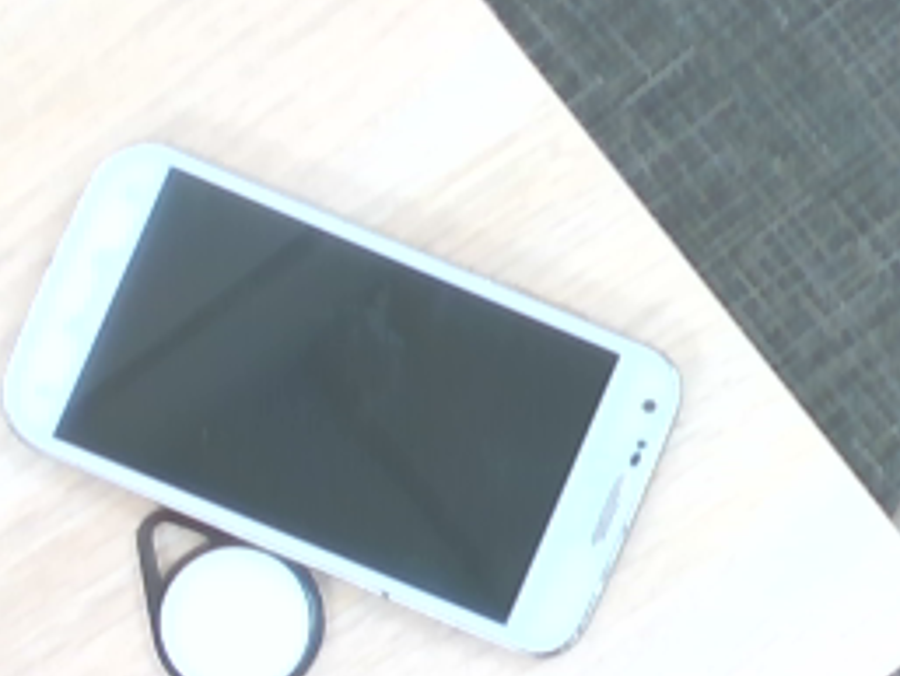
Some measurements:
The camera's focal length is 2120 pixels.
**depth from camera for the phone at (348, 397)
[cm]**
43.9 cm

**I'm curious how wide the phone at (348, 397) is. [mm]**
70 mm

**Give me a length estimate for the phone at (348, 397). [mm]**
131 mm

